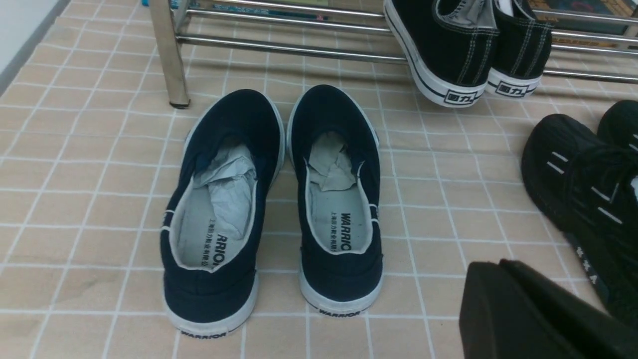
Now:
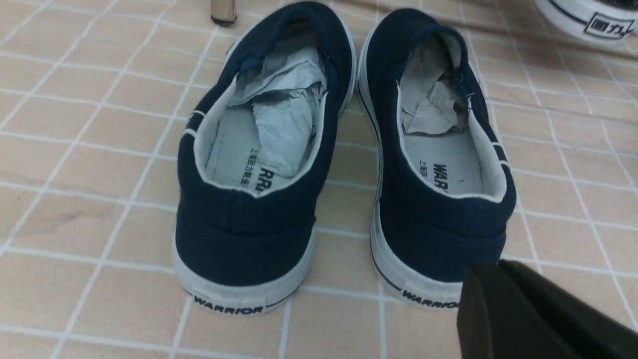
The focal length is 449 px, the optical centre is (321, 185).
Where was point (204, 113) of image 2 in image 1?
[173, 211]
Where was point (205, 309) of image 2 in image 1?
[189, 338]
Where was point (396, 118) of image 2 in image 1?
[305, 195]
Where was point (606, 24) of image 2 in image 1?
[457, 96]
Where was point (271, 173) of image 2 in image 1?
[225, 238]
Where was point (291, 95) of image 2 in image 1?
[234, 179]
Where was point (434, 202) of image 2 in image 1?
[324, 257]
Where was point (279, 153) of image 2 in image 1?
[230, 222]
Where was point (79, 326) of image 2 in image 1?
[110, 357]
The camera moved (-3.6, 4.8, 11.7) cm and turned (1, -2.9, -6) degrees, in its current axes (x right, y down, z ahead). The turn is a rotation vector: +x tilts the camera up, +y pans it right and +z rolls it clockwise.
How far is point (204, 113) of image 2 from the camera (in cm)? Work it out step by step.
In image 1: (173, 211)
Lens distortion: small
With the camera's turn undone = (173, 211) rotated by (-1, 2.9, 6) degrees = (195, 204)
Parallax in y = 204 - 113 = 91 px
Pixels from centre = 204 - 185 = 19 px
Depth = (focal length * move down - pixels from centre * move ahead) / parallax = (449 * 4.8 - 19 * 11.7) / 91 = (2155.2 - 222.3) / 91 = 1932.9 / 91 = 21.2 cm
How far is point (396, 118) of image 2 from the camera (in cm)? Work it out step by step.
In image 1: (305, 195)
Lens distortion: small
With the camera's turn undone = (305, 195) rotated by (-1, 2.9, 6) degrees = (326, 202)
Parallax in y = 202 - 118 = 84 px
Pixels from centre = 202 - 185 = 17 px
Depth = (focal length * move down - pixels from centre * move ahead) / parallax = (449 * 4.8 - 17 * 11.7) / 84 = (2155.2 - 198.9) / 84 = 1956.3 / 84 = 23.3 cm
